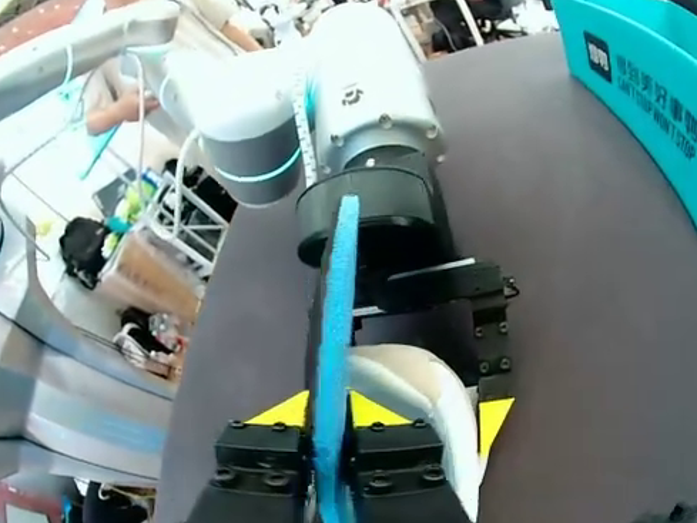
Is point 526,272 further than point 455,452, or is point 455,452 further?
point 526,272

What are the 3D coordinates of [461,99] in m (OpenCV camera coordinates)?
(0.175, -0.251, 0.390)

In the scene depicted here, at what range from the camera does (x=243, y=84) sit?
20.8 cm

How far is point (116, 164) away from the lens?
154.8 centimetres

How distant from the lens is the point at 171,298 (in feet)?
5.79

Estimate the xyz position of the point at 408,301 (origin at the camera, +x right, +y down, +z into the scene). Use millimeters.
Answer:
(34, 22, 167)

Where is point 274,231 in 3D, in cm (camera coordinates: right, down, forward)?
(-10.9, -4.5, 43.4)

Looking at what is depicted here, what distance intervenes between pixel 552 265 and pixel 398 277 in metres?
0.14

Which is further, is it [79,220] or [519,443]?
[79,220]

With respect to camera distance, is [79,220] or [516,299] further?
[79,220]

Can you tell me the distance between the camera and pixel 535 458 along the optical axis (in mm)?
135

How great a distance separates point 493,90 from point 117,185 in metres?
2.07

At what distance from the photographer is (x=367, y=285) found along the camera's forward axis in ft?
0.58

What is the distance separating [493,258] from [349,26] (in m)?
0.24

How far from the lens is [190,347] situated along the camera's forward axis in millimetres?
392

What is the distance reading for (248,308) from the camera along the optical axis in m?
0.37

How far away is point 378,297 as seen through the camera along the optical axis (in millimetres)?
176

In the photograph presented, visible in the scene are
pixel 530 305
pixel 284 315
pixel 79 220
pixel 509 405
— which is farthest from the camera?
pixel 79 220

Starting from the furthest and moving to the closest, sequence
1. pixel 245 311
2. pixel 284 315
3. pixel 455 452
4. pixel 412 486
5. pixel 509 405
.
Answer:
pixel 245 311
pixel 284 315
pixel 509 405
pixel 455 452
pixel 412 486

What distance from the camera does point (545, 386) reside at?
6.24 inches

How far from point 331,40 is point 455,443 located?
0.29 meters

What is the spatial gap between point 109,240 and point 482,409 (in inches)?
84.72

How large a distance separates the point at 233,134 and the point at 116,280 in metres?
1.84
